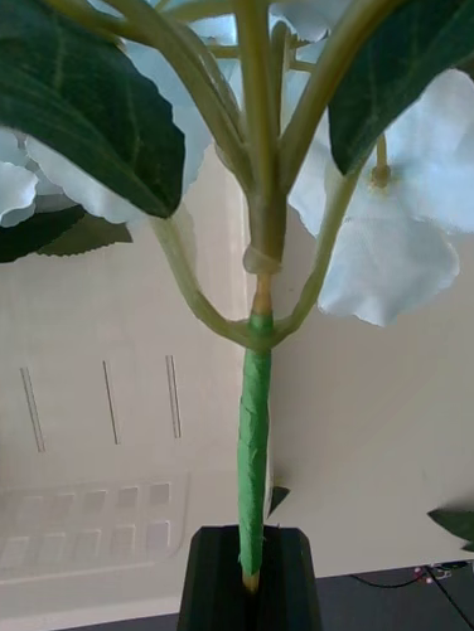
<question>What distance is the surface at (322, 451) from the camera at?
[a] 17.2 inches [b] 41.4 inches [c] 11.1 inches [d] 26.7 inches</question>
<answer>[a] 17.2 inches</answer>
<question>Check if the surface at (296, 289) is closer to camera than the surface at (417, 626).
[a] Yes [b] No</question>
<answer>[a] Yes</answer>
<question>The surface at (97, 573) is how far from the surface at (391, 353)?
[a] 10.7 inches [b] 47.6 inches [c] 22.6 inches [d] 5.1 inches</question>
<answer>[a] 10.7 inches</answer>
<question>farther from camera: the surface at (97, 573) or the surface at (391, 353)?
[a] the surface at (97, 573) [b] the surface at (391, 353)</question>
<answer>[b] the surface at (391, 353)</answer>
